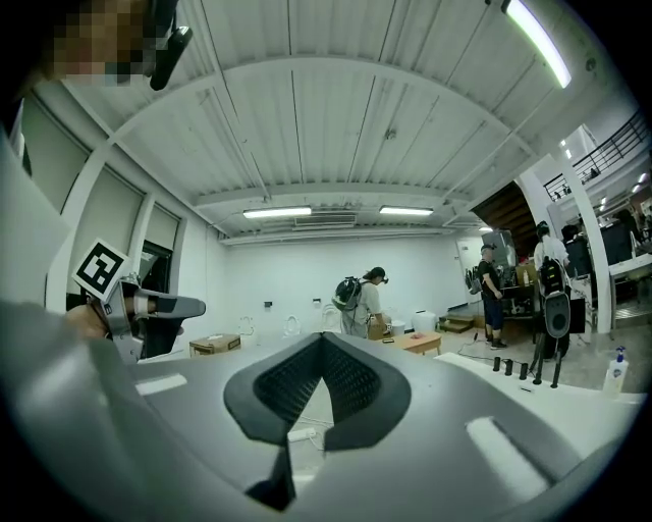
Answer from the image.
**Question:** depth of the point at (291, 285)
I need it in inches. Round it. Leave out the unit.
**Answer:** 137

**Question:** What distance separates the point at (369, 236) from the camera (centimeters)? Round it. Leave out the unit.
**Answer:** 383

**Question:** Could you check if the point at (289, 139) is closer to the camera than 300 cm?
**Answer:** Yes

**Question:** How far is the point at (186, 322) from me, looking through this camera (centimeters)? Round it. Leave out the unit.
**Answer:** 202

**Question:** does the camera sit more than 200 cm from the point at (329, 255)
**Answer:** Yes

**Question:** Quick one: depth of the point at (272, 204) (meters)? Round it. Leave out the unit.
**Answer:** 2.77

